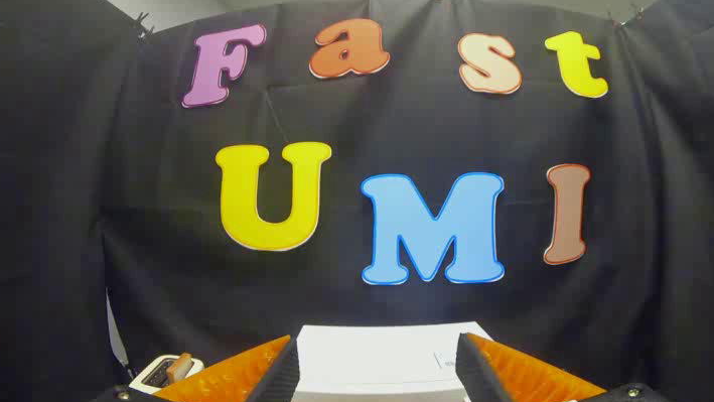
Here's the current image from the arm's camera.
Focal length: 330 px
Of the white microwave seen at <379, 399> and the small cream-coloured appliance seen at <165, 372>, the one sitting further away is the small cream-coloured appliance.
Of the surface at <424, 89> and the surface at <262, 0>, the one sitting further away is the surface at <262, 0>.
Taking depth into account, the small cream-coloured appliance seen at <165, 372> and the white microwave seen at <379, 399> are 47.2 cm apart.
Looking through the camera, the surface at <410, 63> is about 81.8 cm away.
